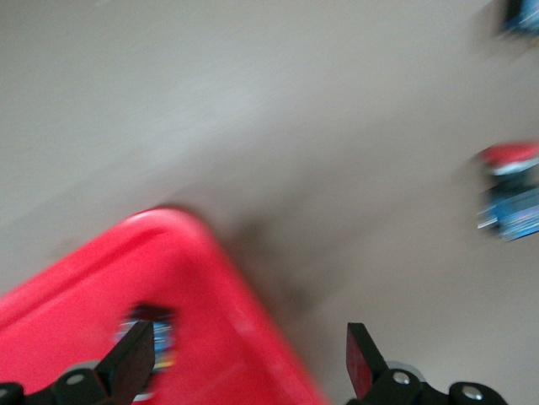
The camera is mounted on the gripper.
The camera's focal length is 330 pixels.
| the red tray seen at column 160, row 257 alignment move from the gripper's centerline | left by 7.7 cm, up by 1.4 cm |
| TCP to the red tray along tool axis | 9.2 cm |
